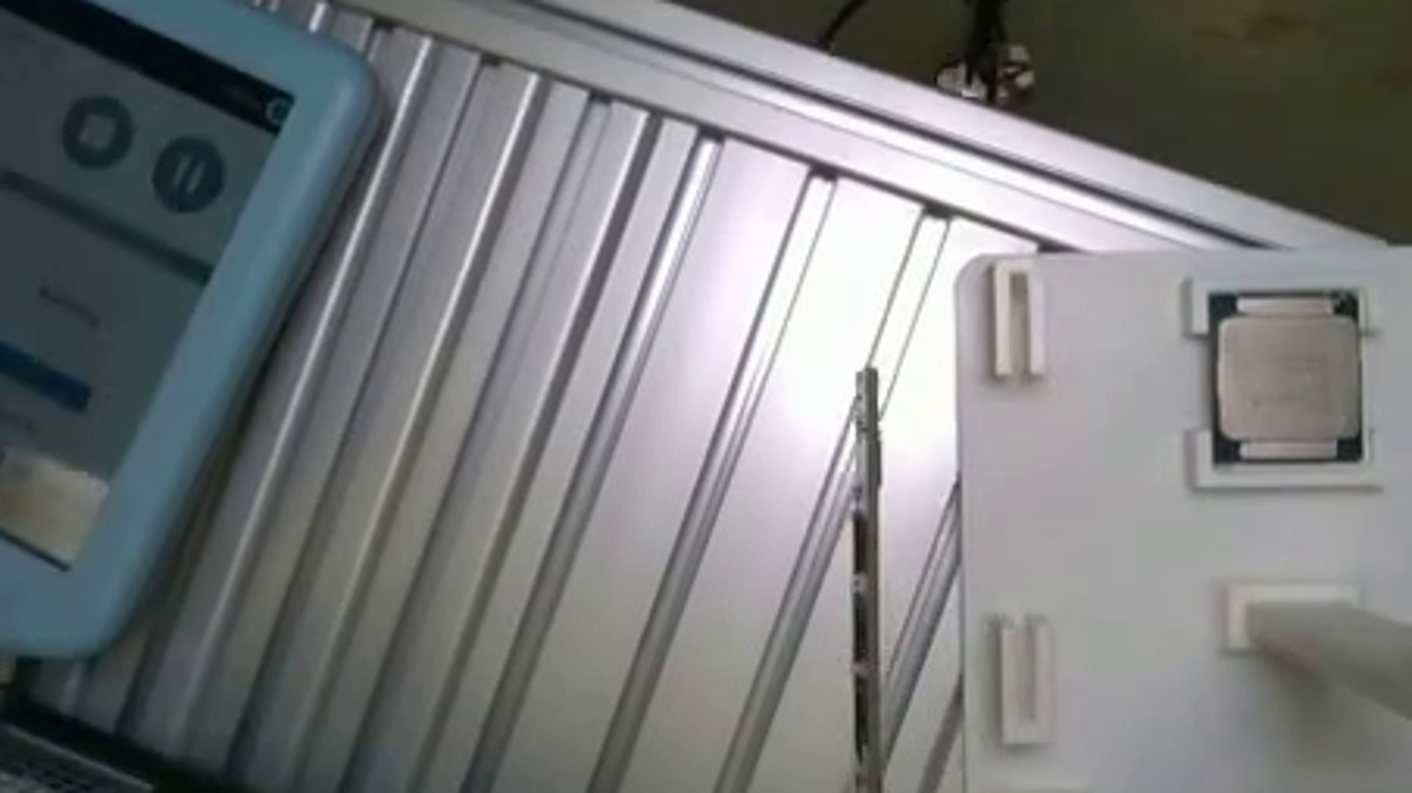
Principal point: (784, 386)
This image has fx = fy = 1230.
Where in 3D space is the blue-framed tablet, relative to the camera? Use the camera axes x right, y up, z forward and give the answer in cm.
(-22.8, 7.0, 38.9)
If the camera's axes are x right, y up, z forward, what are the coordinates of the processor chip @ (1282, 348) relative to the camera, in cm?
(15.1, 1.2, 37.3)
